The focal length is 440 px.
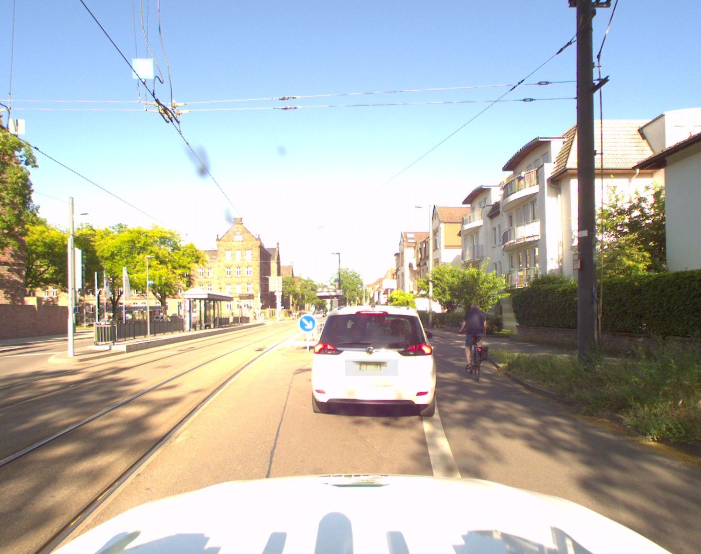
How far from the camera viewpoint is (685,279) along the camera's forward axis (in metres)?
10.0

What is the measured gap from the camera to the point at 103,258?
2114 inches

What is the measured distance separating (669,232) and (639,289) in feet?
24.9

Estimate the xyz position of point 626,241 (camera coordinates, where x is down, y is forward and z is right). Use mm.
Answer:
(-1347, 17420, 10897)

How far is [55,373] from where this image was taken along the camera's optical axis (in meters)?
11.8

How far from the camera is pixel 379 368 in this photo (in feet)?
19.2

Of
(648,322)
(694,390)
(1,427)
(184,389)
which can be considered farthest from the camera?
(648,322)

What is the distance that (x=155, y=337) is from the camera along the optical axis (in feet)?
78.3

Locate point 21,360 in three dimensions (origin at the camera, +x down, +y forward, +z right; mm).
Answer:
(2838, 14609, -11220)

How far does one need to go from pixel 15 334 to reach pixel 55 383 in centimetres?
2246

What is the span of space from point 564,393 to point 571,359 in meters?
1.51

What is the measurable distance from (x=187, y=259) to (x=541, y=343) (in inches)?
1959

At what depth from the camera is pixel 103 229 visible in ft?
200

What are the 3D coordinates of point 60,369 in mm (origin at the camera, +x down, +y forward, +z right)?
(2666, 12406, -8389)

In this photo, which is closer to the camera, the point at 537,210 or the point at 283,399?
the point at 283,399

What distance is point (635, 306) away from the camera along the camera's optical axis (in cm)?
1155

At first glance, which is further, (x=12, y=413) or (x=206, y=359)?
(x=206, y=359)

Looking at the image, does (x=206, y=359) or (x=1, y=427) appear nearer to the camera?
(x=1, y=427)

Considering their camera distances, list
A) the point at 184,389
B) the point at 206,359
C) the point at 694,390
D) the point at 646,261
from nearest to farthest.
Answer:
the point at 694,390, the point at 184,389, the point at 206,359, the point at 646,261

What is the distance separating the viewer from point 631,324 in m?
11.8

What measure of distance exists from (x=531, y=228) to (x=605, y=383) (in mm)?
21400

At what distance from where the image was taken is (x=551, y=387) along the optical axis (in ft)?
25.3

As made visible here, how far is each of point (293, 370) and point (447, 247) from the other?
135 ft
